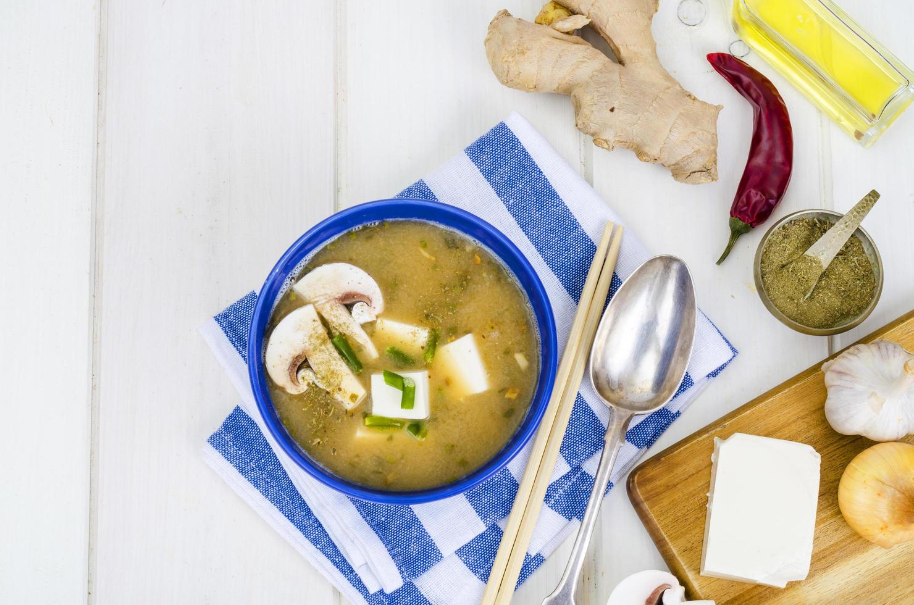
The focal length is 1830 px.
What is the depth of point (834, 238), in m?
0.778
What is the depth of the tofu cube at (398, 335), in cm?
75.8
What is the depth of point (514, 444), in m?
0.752
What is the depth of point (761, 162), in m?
0.801
